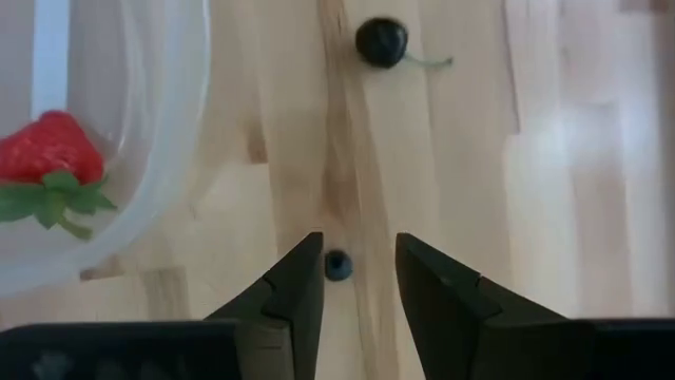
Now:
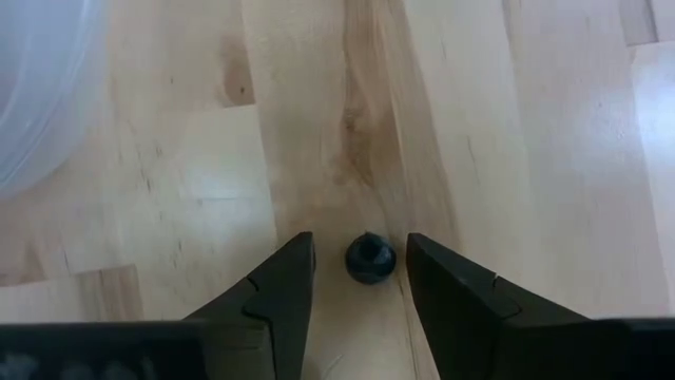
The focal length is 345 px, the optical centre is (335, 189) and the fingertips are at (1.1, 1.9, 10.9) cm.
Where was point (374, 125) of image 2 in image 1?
[344, 180]
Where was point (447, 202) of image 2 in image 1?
[386, 231]
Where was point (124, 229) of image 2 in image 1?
[177, 240]
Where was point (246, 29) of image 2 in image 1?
[262, 114]
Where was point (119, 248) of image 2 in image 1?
[173, 254]
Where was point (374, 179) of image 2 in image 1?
[342, 214]
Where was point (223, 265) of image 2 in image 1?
[242, 268]
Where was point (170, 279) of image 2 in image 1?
[208, 279]
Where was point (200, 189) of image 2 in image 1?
[228, 217]
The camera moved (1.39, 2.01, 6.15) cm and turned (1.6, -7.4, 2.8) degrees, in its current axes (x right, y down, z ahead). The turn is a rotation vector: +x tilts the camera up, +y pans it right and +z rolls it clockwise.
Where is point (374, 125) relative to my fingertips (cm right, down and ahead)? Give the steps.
In image 1: (344, 180)
Lens distortion: small
Without the rotation = (344, 180) rotated by (-1.6, 7.4, -2.8) degrees = (389, 188)
Disparity in y = 188 - 125 = 63 px
Pixels from centre = 188 - 189 = -1 px
Depth = (focal length × move down - pixels from centre × move ahead) / disparity = (345 × 2.01 - (-1) × 6.15) / 63 = (693.45 - (-6.15)) / 63 = 699.6 / 63 = 11.1 cm
Right of the camera = (x - centre x) × depth / focal length = (374 - 335) × 11.1 / 345 = 1.3 cm
Down from the camera = (y - centre y) × depth / focal length = (125 - 189) × 11.1 / 345 = -2.1 cm
Offset = (right, down, depth) - fingertips = (1.3, -2.1, 11.1) - (1.1, 1.9, 10.9) = (0.2, -4.0, 0.2) cm
If I closed now, would that point be between the fingertips? no
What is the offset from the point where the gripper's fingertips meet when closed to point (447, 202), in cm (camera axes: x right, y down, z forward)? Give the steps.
In image 1: (386, 231)
Lens distortion: small
Without the rotation = (386, 231) rotated by (-1.6, 7.4, -2.8) degrees = (435, 238)
Disparity in y = 238 - 202 = 36 px
Pixels from centre = 238 - 189 = 49 px
Depth = (focal length × move down - pixels from centre × move ahead) / disparity = (345 × 2.01 - 49 × 6.15) / 36 = (693.45 - 301.35) / 36 = 392.1 / 36 = 10.9 cm
Right of the camera = (x - centre x) × depth / focal length = (447 - 335) × 10.9 / 345 = 3.5 cm
Down from the camera = (y - centre y) × depth / focal length = (202 - 189) × 10.9 / 345 = 0.4 cm
Offset = (right, down, depth) - fingertips = (3.5, 0.4, 10.9) - (1.1, 1.9, 10.9) = (2.4, -1.5, 0.0) cm
If I closed now, would that point be between the fingertips? maybe
